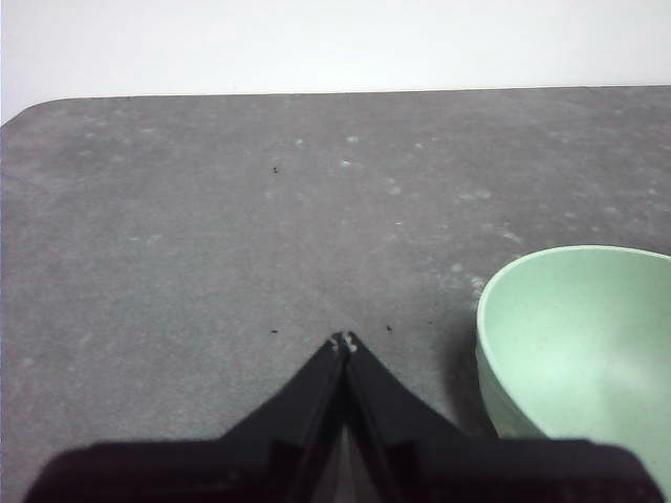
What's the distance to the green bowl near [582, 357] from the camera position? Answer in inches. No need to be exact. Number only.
11
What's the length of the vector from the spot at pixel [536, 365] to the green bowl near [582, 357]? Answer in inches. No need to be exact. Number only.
1
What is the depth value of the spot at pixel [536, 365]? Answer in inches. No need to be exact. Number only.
10
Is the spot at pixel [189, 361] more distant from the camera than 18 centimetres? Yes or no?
Yes
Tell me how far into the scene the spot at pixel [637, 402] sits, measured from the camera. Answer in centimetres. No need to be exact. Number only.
25
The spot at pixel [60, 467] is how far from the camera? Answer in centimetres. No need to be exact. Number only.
5
